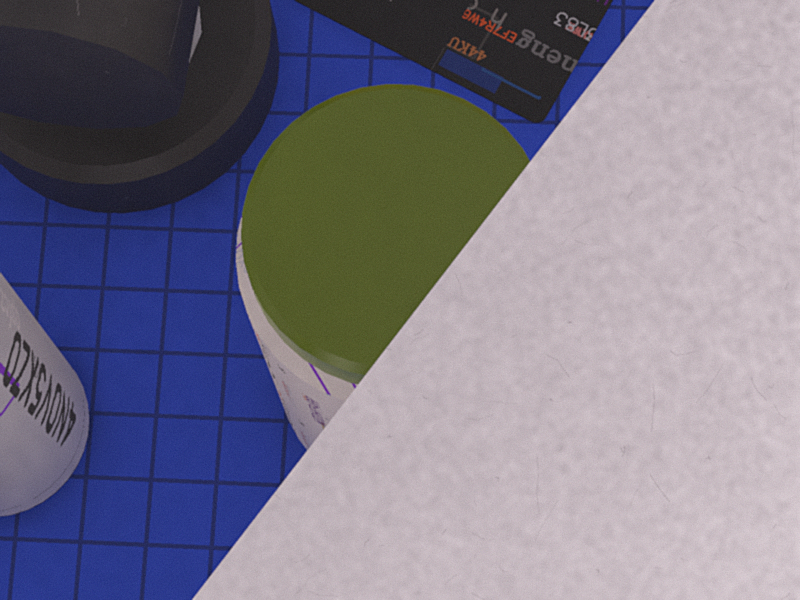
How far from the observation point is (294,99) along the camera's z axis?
657 millimetres

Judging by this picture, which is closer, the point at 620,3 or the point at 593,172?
the point at 593,172

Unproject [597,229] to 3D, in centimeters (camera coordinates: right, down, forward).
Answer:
(2.7, -1.0, 30.5)

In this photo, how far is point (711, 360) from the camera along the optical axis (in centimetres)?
30.0

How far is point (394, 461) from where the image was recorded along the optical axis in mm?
298

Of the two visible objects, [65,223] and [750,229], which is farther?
[65,223]

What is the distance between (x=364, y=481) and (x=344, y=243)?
0.666ft

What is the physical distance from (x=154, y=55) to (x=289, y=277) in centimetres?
8.3

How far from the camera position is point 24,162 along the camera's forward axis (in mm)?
621

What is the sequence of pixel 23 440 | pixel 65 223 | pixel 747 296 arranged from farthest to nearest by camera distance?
pixel 65 223, pixel 23 440, pixel 747 296

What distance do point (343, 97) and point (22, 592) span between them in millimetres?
195

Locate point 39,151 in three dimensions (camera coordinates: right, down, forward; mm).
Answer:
(-100, -41, 618)

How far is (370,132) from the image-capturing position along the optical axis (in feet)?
1.651

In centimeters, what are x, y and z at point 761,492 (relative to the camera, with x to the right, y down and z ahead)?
(4.8, 2.5, 29.5)

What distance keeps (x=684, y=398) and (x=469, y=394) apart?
0.029m

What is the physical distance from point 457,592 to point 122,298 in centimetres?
36.3

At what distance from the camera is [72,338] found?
25.20 inches

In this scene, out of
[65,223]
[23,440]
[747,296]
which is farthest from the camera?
[65,223]

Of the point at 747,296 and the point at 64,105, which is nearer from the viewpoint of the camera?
the point at 747,296

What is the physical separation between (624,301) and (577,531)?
0.032m

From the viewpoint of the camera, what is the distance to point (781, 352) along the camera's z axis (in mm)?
300

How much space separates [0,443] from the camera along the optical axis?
0.555m

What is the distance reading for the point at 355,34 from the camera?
66.2 centimetres
